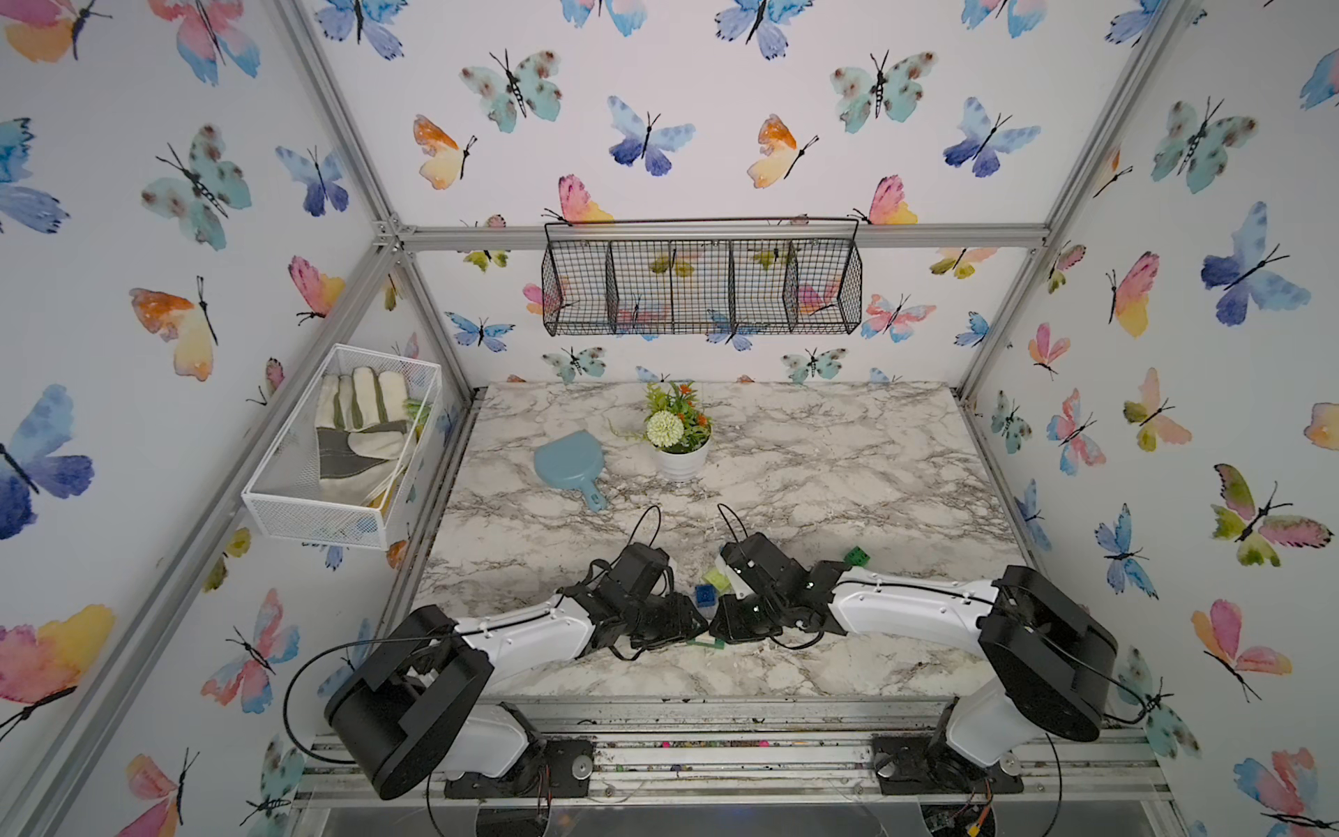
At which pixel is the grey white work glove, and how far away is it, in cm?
(367, 436), 76.7 cm
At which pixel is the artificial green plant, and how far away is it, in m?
(674, 423), 0.933 m
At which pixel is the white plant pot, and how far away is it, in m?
(678, 466), 1.034 m
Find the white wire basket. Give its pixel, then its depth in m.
(374, 416), 0.794 m
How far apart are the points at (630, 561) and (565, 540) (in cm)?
33.6
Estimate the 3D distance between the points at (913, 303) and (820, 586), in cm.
72.3
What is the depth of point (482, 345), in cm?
116.7
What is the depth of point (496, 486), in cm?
107.8
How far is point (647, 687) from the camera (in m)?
0.829
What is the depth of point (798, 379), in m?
1.257
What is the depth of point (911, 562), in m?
0.968
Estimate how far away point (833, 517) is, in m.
1.027
